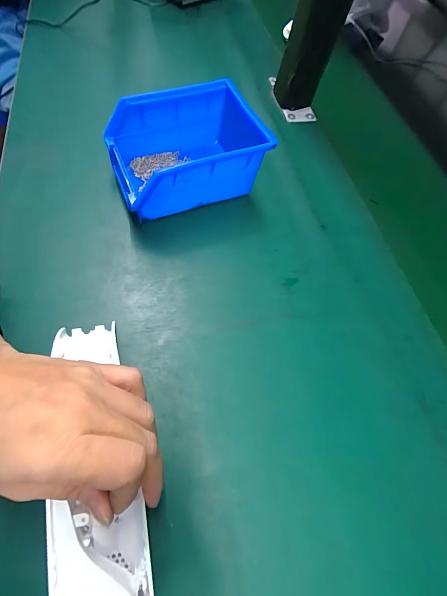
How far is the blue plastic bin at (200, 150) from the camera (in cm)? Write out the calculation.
Endpoints: (115, 177), (274, 135)
Physical size ≈ 16.9 cm
Size in the image = √((274 − 115)² + (177 − 135)²) = 164 px
Focal length ≈ 330 px
Depth = focal length × physical size / size in the image = 330 × 16.9 / 164 = 34.0 cm
